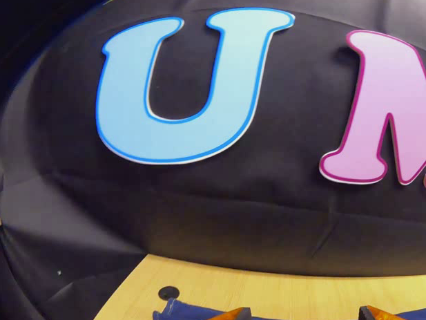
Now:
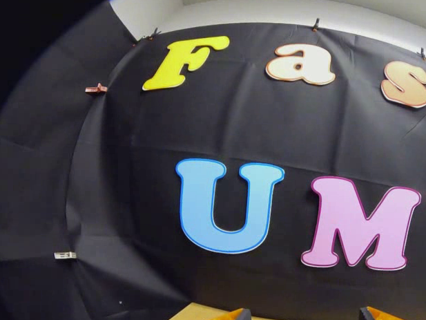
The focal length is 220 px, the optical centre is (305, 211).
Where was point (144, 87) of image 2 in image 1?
out of view
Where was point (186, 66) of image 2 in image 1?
out of view
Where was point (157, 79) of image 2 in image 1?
out of view
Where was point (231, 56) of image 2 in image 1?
out of view
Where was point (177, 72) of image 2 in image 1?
out of view
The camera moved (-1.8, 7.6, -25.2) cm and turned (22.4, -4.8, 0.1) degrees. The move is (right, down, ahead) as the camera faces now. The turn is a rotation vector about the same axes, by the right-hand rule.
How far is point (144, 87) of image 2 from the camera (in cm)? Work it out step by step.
Match in image 1: out of view, so can't triangulate
Depth ≈ 61.4 cm
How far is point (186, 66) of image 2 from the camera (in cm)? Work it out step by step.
Match in image 1: out of view, so can't triangulate
Depth ≈ 62.9 cm
